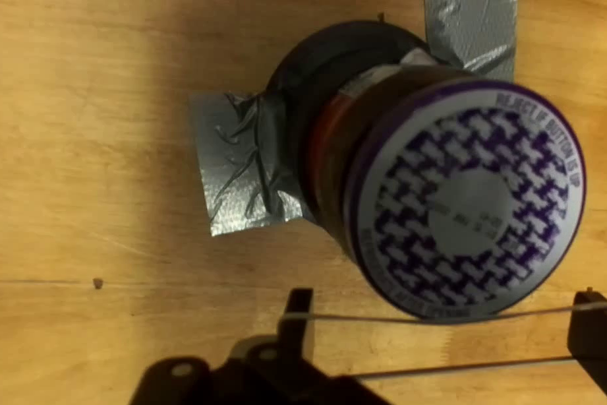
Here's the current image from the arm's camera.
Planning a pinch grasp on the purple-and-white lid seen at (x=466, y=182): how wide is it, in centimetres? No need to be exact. 6
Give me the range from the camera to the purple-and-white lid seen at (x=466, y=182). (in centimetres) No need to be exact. 12
